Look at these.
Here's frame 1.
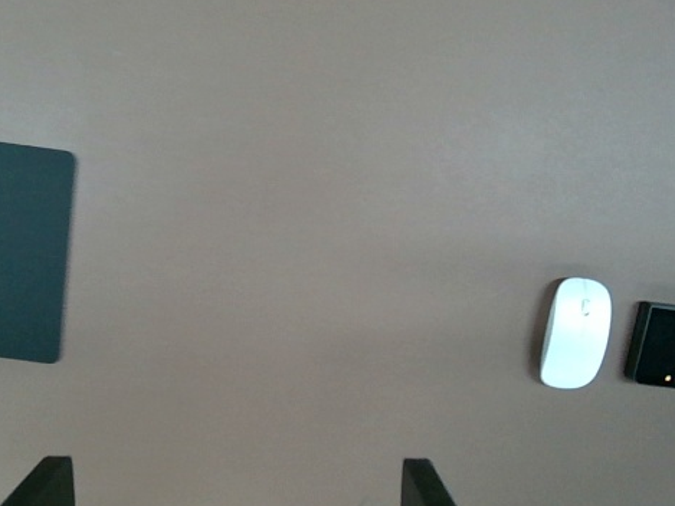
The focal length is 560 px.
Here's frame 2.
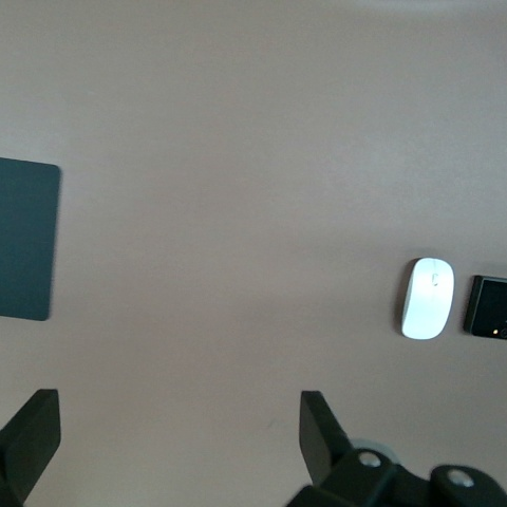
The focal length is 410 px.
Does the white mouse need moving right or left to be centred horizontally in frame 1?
Left.
